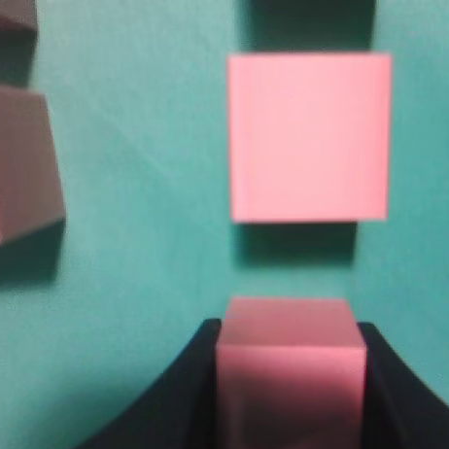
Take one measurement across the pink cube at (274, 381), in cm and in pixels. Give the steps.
True span ≈ 3.0 cm
Opposite edges: (216, 381), (365, 381)
Apparent span = 365 - 216 = 149 px
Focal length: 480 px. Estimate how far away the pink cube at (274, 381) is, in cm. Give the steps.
Distance = focal length * true span / apparent span = 480 * 3.0 / 149 = 9.7 cm
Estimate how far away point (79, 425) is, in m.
0.127
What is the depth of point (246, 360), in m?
0.095
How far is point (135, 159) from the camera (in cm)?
11.4
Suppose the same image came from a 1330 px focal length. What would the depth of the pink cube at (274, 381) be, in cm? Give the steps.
Distance = focal length * true span / apparent span = 1330 * 3.0 / 149 = 26.8 cm
